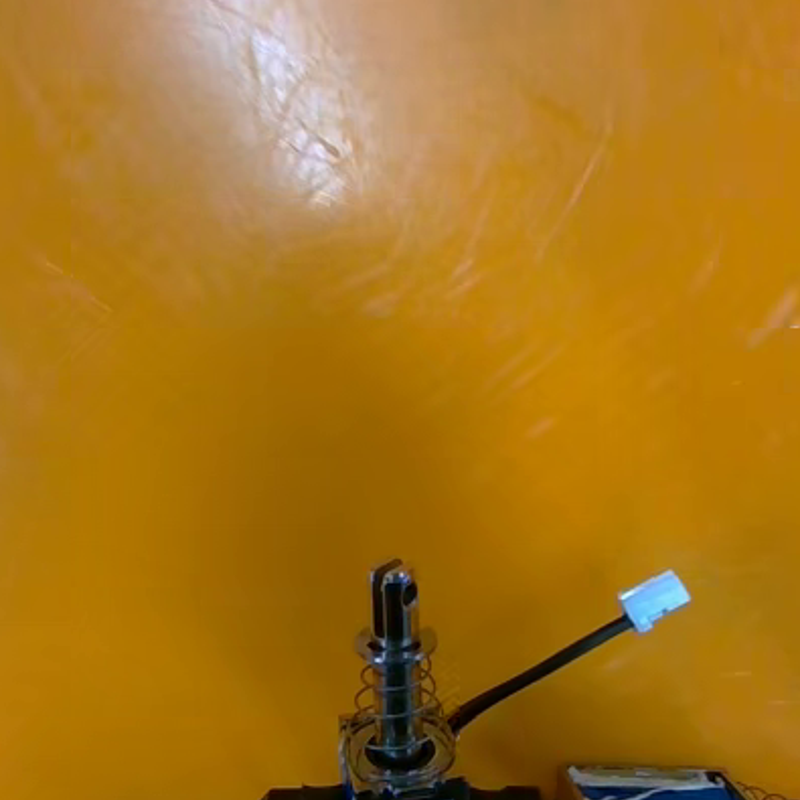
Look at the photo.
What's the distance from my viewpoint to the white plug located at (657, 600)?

Approximately 13.1 centimeters.

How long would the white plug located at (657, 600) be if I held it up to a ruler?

I make the white plug located at (657, 600) about 1.0 centimeters.

